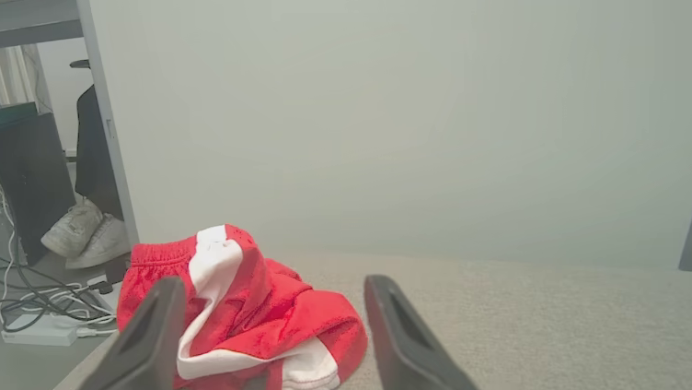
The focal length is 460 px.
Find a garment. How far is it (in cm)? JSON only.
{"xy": [271, 326], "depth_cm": 30.1}
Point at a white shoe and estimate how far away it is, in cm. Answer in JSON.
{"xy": [67, 237], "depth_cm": 132.5}
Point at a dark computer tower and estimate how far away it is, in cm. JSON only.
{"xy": [18, 147], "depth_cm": 131.3}
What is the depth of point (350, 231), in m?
0.820
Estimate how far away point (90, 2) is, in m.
0.774
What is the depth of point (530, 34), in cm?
63.9
